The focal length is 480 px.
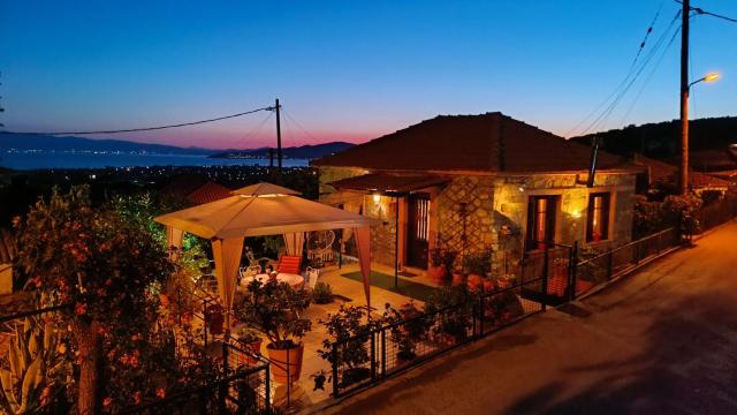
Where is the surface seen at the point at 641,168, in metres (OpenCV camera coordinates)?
(8.37, -1.18, 14.64)

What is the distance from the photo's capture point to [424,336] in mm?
7602

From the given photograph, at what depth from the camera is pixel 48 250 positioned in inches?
170

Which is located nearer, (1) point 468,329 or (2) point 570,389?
(2) point 570,389

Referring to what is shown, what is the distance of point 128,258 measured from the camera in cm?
457

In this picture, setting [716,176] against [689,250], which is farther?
[716,176]

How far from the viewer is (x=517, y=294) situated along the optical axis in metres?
10.2

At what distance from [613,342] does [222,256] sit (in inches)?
256

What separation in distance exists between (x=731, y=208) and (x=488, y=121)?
46.9 ft

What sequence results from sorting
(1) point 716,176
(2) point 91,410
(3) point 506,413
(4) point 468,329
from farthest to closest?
(1) point 716,176 > (4) point 468,329 > (3) point 506,413 > (2) point 91,410

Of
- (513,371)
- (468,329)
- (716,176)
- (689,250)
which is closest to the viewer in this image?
(513,371)

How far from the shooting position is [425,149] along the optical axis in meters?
14.7

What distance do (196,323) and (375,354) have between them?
13.0 ft

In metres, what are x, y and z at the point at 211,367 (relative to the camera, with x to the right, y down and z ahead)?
(-1.84, 1.87, 5.60)

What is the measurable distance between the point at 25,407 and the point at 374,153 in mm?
12127

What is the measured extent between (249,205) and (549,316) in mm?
5969

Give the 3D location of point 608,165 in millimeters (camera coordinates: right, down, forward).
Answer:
(6965, -1219, 13883)

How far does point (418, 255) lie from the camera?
13570mm

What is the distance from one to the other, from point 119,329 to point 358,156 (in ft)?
38.1

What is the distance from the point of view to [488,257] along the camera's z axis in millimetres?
11453

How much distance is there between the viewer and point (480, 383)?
6.55 metres

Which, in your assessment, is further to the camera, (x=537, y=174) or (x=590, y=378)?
(x=537, y=174)

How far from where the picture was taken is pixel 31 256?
14.6ft
